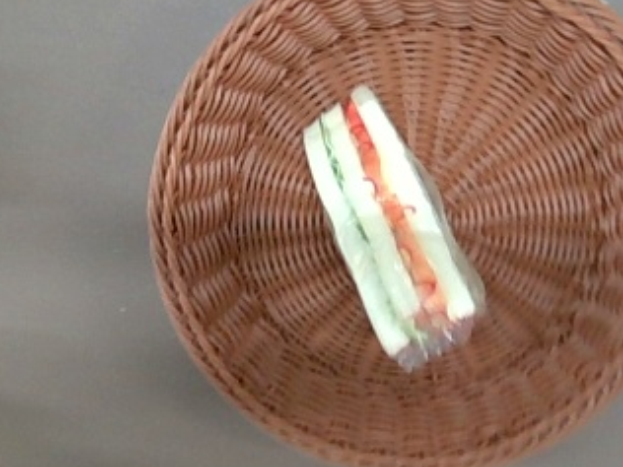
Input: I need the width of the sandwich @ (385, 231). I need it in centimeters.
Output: 5.4 centimeters
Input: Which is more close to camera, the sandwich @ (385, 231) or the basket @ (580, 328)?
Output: The sandwich
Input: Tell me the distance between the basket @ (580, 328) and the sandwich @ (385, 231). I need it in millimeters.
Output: 154 millimeters
